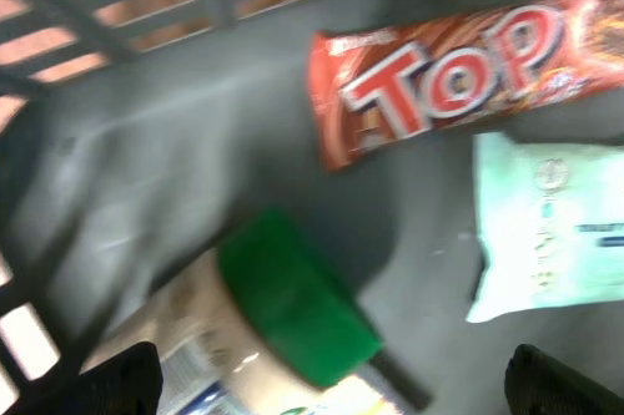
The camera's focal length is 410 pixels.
Q: Someone named the side of the wipes pack near x=600, y=216 that the green lid near x=293, y=300 is on and got it right. Which side did they name, left or right?
A: left
Q: Tapping the wipes pack near x=600, y=216 on its left side as the camera sees it: will that move the wipes pack near x=600, y=216 away from the green lid near x=293, y=300?
A: yes
Q: If a banner gradually covered the image from the top down, which of the green lid near x=293, y=300 or the wipes pack near x=600, y=216 would be hidden first?
A: the wipes pack
Q: Is the claim 'the wipes pack near x=600, y=216 is nearer the camera than the green lid near x=293, y=300' true?
A: no
